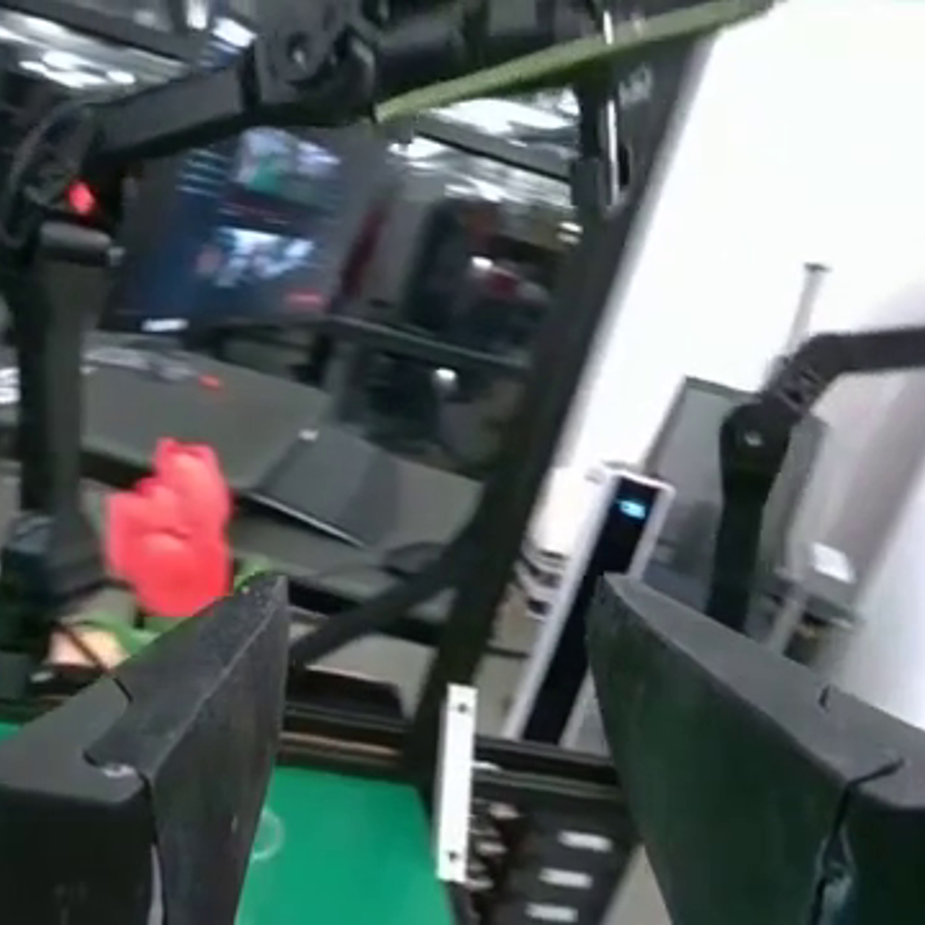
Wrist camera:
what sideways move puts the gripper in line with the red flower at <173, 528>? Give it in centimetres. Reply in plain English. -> Relative to the jaws, the side-to-side position of the red flower at <173, 528> is 9.3 cm left.
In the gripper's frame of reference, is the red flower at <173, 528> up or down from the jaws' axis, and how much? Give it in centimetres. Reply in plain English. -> The gripper's vertical error to the red flower at <173, 528>, expressed in its own frame, is 8.9 cm down.
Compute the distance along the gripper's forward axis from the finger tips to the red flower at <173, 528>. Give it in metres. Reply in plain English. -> The axial distance from the jaws to the red flower at <173, 528> is 0.229 m.
